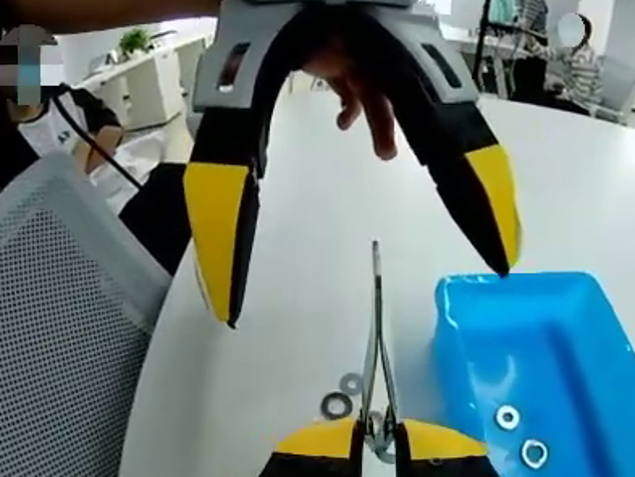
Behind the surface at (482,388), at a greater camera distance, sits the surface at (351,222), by 6 inches.
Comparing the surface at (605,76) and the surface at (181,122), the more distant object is the surface at (181,122).
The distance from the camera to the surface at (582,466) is 5 inches.
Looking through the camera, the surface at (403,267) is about 11 inches away.
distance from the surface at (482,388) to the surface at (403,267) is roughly 5 inches
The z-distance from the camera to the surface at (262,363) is 9 inches.
